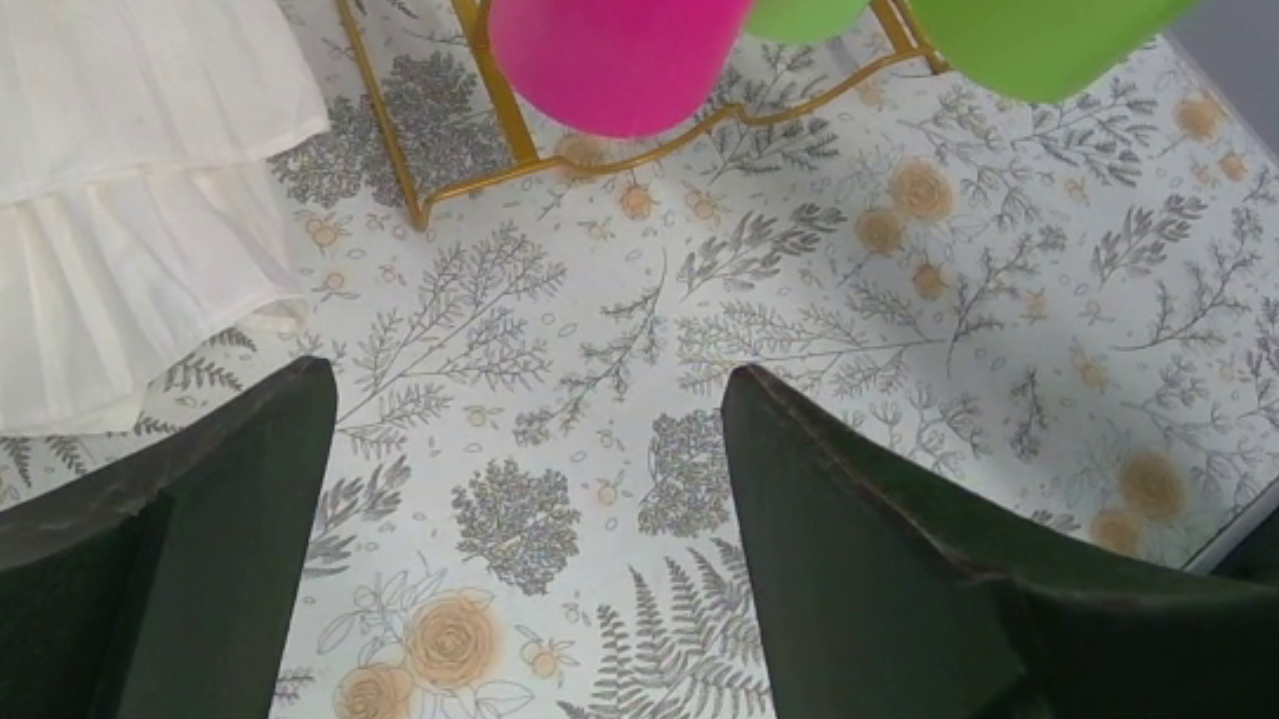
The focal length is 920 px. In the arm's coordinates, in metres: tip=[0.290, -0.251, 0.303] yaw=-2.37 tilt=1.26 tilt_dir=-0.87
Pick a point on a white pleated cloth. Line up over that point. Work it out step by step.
White pleated cloth: pixel (45, 78)
Spot straight below the gripper: (392, 543)
Gap right in the image ≈ -0.167 m
Gap up in the image ≈ 0.189 m
Image right, in the arm's axes = (cos(yaw), sin(yaw)) = (cos(-2.37), sin(-2.37)) = (-0.717, -0.697)
Image up, in the arm's axes = (-sin(yaw), cos(yaw)) = (0.697, -0.717)
Move = gap right · image right + gap up · image up = -0.167 · (-0.717, -0.697) + 0.189 · (0.697, -0.717) = (0.251, -0.019) m
Target = tip + move = (0.290, -0.251) + (0.251, -0.019) = (0.541, -0.270) m
Distance to move = √(0.251² + (-0.019)²) = 0.252 m
Lined up before moving (within 0.02 m)? 0.252 ≥ 0.02, so no
